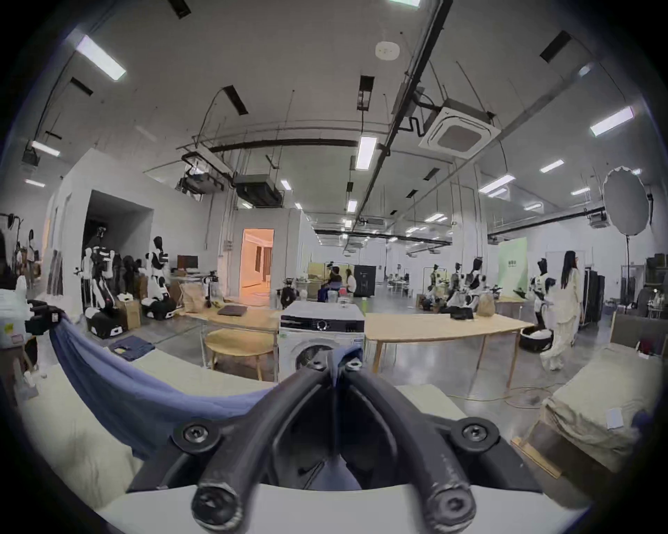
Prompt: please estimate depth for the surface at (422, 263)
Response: roughly 740.5 centimetres

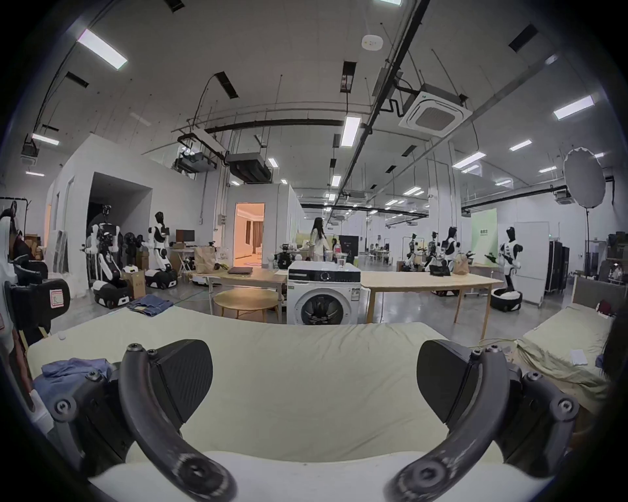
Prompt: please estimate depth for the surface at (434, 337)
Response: roughly 80.9 centimetres

